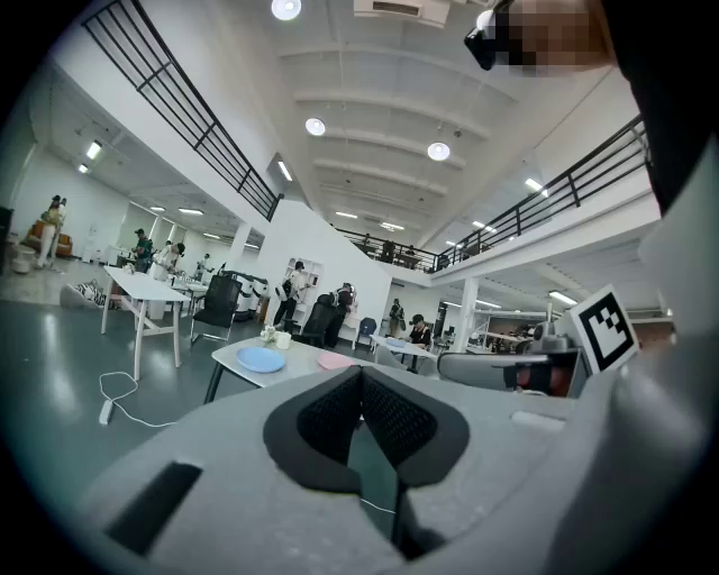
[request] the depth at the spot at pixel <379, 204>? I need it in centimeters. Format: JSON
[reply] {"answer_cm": 788.5}
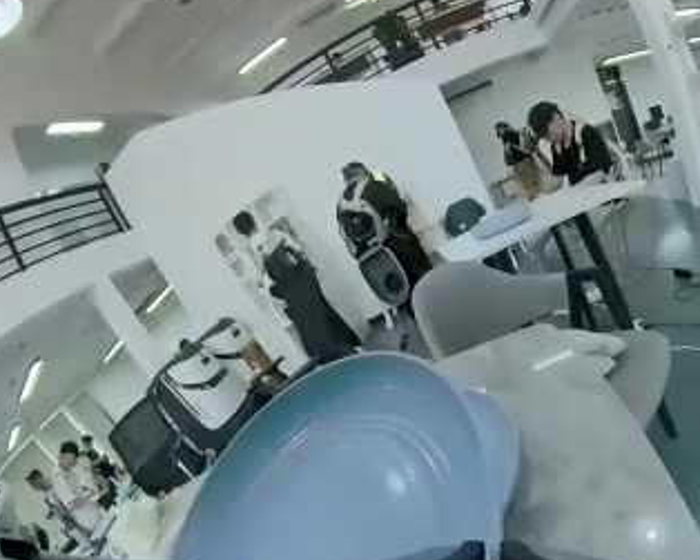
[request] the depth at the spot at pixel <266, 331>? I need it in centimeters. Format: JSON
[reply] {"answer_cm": 399.2}
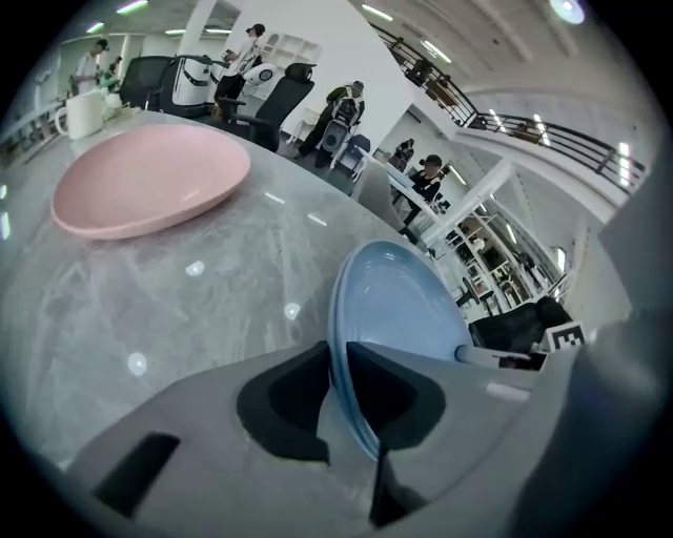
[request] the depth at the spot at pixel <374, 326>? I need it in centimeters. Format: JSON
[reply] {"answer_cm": 14.2}
